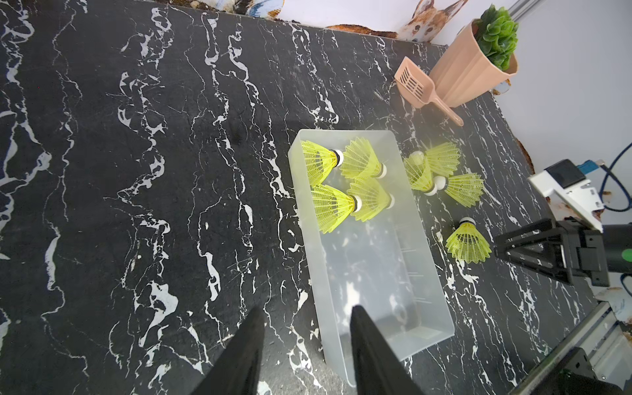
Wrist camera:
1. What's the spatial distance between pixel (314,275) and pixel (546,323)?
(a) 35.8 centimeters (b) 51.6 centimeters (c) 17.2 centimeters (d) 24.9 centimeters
b
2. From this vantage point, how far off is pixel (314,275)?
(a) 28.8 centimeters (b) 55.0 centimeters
a
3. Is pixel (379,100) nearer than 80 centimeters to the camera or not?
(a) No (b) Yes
b
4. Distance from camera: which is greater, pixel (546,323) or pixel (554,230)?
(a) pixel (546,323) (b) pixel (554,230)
a
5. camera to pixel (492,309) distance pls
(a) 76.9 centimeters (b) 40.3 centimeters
b
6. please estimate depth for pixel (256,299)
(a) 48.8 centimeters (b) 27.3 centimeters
b
